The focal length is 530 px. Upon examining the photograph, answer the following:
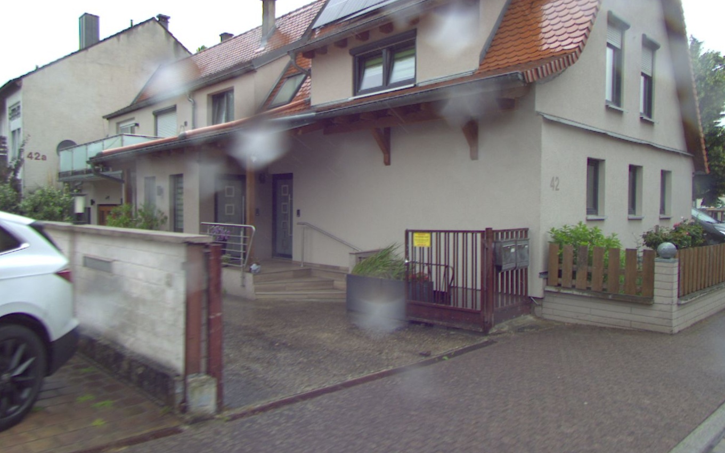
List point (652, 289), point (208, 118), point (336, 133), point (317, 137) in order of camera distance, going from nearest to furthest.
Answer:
point (652, 289) < point (336, 133) < point (317, 137) < point (208, 118)

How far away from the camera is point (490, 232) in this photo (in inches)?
281

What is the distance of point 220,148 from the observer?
10.7 metres

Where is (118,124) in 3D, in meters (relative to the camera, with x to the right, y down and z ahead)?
(-10.07, -4.05, 20.95)

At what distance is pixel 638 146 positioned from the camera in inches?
426

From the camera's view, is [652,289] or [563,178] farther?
[563,178]

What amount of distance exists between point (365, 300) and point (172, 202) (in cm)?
598

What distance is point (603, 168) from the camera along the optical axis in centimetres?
980

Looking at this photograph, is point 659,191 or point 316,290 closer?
point 316,290

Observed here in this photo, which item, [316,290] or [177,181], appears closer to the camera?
[316,290]

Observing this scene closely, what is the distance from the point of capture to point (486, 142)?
851cm

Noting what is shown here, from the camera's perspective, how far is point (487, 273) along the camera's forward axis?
7136 mm

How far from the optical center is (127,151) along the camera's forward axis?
13.0 metres

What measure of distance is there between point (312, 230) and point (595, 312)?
5848 millimetres

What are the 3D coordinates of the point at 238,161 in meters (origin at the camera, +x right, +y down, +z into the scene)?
(-2.83, -1.42, 11.81)

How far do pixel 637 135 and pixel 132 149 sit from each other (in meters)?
11.3

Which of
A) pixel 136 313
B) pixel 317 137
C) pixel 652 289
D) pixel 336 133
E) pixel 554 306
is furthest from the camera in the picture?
pixel 136 313

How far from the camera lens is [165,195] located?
1223cm

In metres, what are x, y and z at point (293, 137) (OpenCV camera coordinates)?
(-1.57, -1.93, 11.77)

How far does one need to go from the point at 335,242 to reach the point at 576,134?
484cm

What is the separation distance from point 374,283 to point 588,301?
10.00 ft

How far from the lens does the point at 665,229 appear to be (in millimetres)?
11324

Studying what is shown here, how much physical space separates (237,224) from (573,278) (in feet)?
23.8
